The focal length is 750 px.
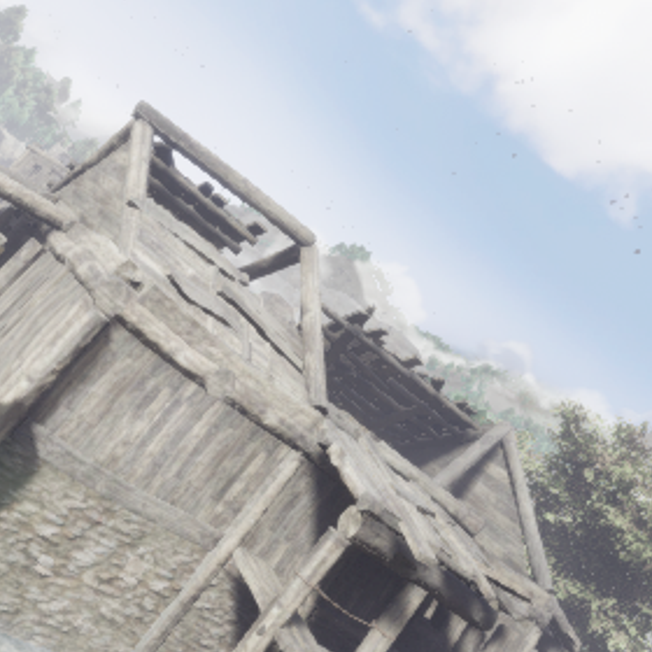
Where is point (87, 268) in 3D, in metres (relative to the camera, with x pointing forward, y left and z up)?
(12.31, 4.05, 0.93)

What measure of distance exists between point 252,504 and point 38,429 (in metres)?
4.33

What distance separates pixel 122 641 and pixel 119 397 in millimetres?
4753

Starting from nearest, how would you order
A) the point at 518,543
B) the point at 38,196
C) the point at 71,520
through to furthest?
1. the point at 71,520
2. the point at 38,196
3. the point at 518,543

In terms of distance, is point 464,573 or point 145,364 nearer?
point 145,364

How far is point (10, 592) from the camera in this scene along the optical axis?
12063 mm

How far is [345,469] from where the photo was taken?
1316 cm

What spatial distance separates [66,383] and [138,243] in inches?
105

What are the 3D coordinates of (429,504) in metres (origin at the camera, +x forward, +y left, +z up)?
(15.03, -2.02, -3.60)

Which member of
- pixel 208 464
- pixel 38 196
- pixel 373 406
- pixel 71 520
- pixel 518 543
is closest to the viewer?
pixel 71 520

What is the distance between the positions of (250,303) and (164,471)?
3.58 metres

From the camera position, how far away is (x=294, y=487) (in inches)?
565

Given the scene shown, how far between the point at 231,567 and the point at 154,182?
29.5ft

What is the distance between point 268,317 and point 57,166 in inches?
1399

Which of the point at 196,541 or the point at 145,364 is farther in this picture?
the point at 196,541

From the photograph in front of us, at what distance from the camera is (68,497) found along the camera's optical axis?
1209cm

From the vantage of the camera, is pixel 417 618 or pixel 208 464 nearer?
pixel 208 464

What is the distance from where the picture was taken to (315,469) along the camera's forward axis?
47.5 ft

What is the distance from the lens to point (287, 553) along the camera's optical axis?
14656mm

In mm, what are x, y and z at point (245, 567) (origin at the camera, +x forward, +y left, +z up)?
(13498, 1514, -4433)

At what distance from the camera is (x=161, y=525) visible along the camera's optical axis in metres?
13.0

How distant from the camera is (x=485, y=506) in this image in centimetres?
2194

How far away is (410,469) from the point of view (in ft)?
55.5
